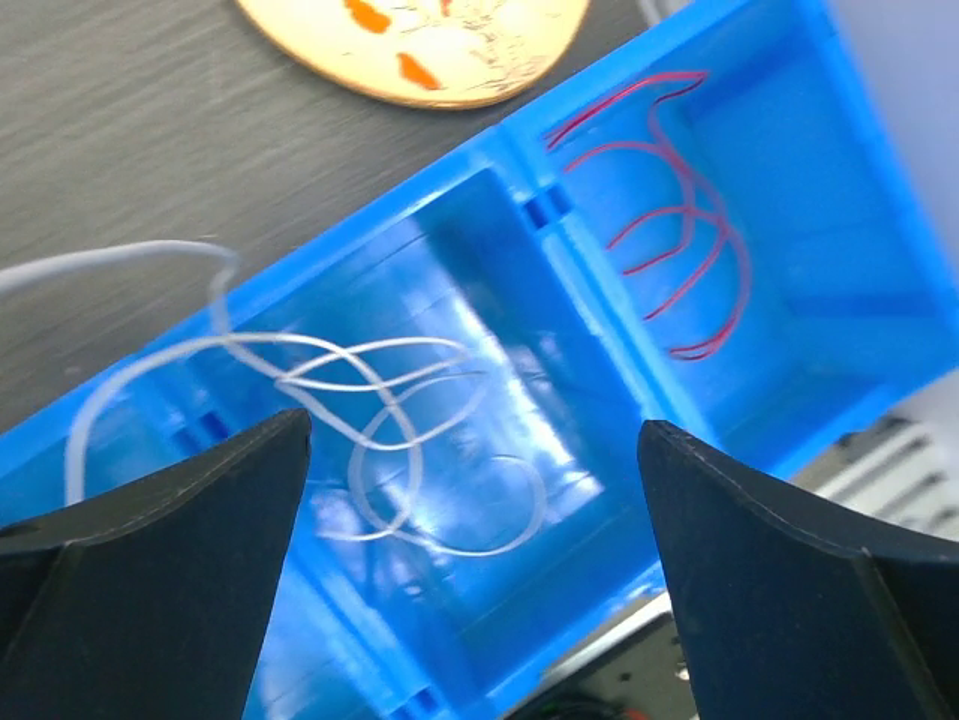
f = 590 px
**To get my fingers lined up with the tan disc, which way and how far do I move sideways (inches)? A rough figure will do.**
left 1

**From the camera, how far is the blue bin located at column 484, row 255 (inches)? A rough figure will do.**
12

**Say the depth of the tan disc. Answer in inches. A rough figure will do.**
12

